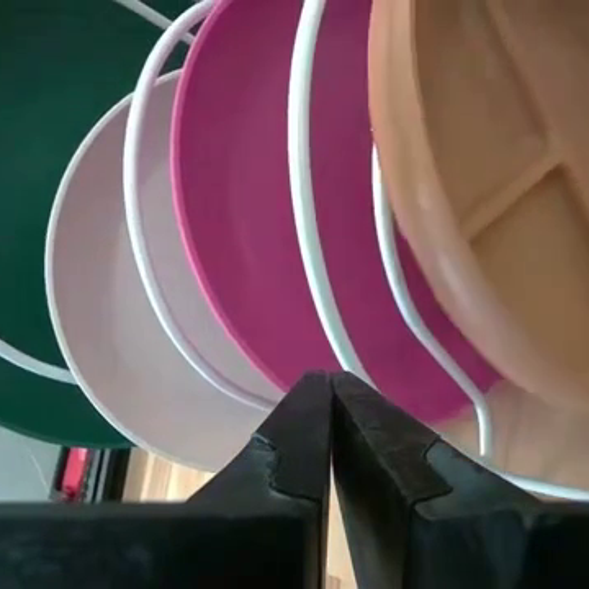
How would you describe where the large dark green plate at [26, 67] is, relative to the fingers, on all three gripper axes in cm? Answer in a sentence.
My fingers reach the large dark green plate once I move 12.1 cm left, 7.2 cm up and 15.2 cm forward.
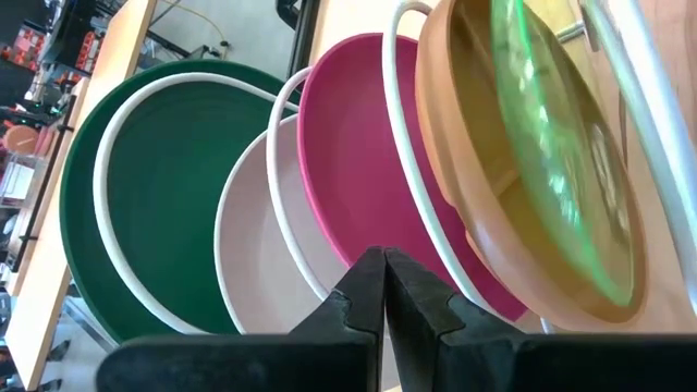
How would you describe where the large dark green plate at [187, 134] is, relative to the fingers, on all three gripper axes in cm? Answer in a sentence.
My fingers reach the large dark green plate once I move 11.9 cm left, 1.7 cm up and 13.6 cm forward.
